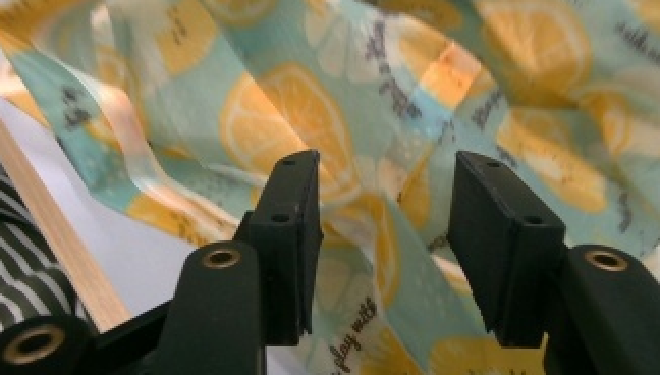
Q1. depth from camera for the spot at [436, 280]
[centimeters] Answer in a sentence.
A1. The estimated depth of the spot at [436, 280] from the camera is 10.2 centimetres.

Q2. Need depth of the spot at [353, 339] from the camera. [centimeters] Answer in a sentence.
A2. Seen from the camera, the spot at [353, 339] lies at a depth of 14.0 centimetres.

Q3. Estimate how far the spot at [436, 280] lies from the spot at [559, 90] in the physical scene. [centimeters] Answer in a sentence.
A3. In the real scene, the spot at [559, 90] and the spot at [436, 280] are separated by 10.5 centimetres, point to point.

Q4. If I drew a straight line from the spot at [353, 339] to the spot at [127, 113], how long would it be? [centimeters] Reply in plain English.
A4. Straight-line distance, the spot at [353, 339] to the spot at [127, 113]: 11.1 centimetres.

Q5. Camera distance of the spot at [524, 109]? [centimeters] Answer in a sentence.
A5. From where the picture was taken, the spot at [524, 109] is about 17.0 centimetres away.

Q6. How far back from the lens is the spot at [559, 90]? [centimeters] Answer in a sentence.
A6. The spot at [559, 90] has a depth from the camera of 16.3 centimetres.

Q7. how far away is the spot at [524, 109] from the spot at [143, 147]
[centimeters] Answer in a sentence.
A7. Measured point to point, the spot at [143, 147] and the spot at [524, 109] are 14.6 centimetres apart.

